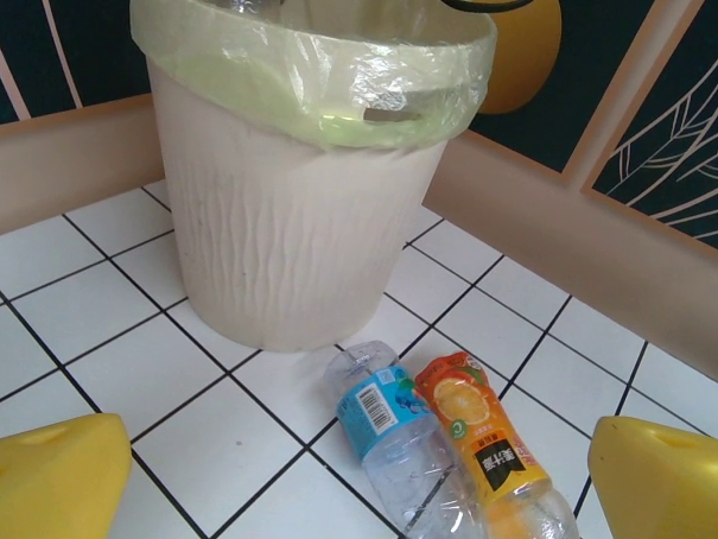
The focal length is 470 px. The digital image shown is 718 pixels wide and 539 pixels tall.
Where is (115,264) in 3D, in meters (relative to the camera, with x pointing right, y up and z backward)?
(-0.261, 0.006, -0.498)

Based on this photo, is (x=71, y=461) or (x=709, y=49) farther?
(x=709, y=49)

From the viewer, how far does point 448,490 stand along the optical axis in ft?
1.122

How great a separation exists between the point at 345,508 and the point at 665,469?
32.9 centimetres

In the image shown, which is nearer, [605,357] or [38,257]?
[38,257]

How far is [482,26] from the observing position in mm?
347

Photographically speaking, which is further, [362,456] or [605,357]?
[605,357]

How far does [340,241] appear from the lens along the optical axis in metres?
0.358

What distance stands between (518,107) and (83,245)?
55.8 cm

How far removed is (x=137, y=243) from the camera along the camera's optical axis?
527mm

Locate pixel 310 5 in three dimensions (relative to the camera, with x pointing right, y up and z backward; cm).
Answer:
(-4.8, 26.1, -45.8)

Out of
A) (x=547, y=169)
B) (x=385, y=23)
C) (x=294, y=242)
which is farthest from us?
(x=547, y=169)

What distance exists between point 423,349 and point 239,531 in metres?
0.245

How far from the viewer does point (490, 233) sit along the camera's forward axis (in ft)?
2.371

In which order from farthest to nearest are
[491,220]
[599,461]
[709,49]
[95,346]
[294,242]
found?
[491,220] → [709,49] → [95,346] → [294,242] → [599,461]

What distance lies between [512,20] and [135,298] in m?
0.547

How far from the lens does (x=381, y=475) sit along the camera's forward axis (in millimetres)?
352

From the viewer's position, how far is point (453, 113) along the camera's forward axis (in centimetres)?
32.4

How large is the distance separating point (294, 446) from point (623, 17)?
0.557 metres

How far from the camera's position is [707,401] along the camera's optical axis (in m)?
0.519

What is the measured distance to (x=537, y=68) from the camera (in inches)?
23.06

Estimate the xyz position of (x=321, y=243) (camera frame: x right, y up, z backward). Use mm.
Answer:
(-29, 19, -353)

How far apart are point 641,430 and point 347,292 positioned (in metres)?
0.342
